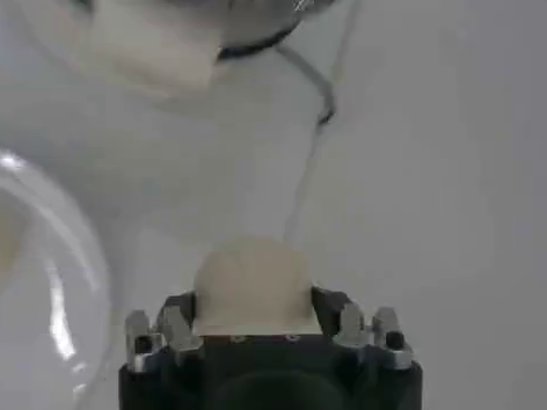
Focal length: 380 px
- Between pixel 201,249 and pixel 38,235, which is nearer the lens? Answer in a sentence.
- The closer one is pixel 38,235.
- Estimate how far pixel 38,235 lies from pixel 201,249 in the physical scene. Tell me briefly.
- Around 0.177 m, point to point.
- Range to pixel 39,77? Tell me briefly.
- 0.358 m.
